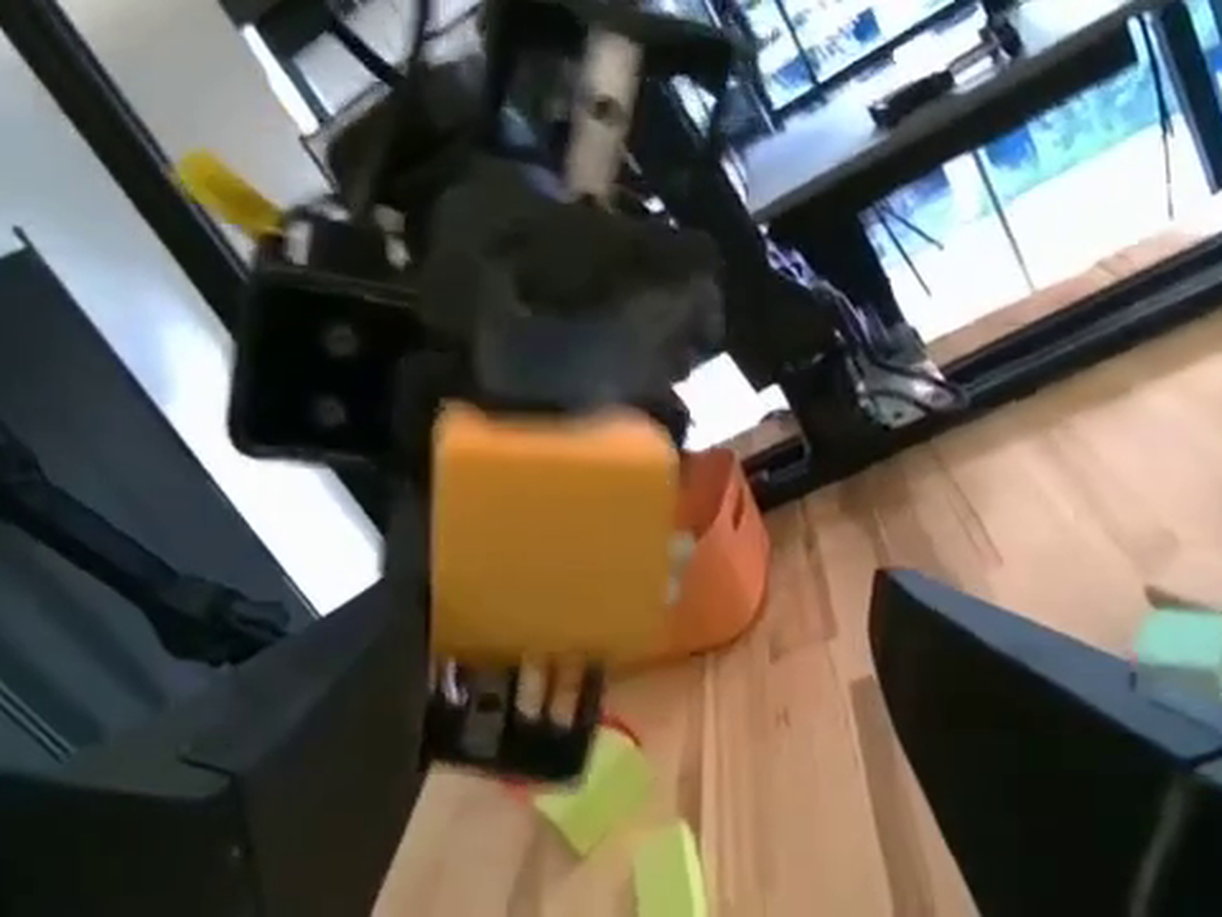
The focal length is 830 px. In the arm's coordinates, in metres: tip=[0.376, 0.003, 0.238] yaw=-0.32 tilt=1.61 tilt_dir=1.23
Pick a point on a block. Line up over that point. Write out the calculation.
Block: pixel (548, 533)
Going straight down, the gripper lands at: (663, 599)
Gap right in the picture ~ -0.010 m
Gap up in the picture ~ 0.004 m
Picture right, in the arm's axes = (cos(yaw), sin(yaw)) = (cos(-0.32), sin(-0.32)) = (0.949, -0.315)
Picture up, in the arm's axes = (-sin(yaw), cos(yaw)) = (0.315, 0.949)
Move = gap right * picture right + gap up * picture up = -0.010 * (0.949, -0.315) + 0.004 * (0.315, 0.949) = (-0.008, 0.007) m
New position = tip + move = (0.376, 0.003) + (-0.008, 0.007) = (0.368, 0.010) m
Length of the move = sqrt((-0.008)**2 + 0.007**2) = 0.011 m
Lined up already (within 0.02 m)? 0.011 < 0.02, so yes
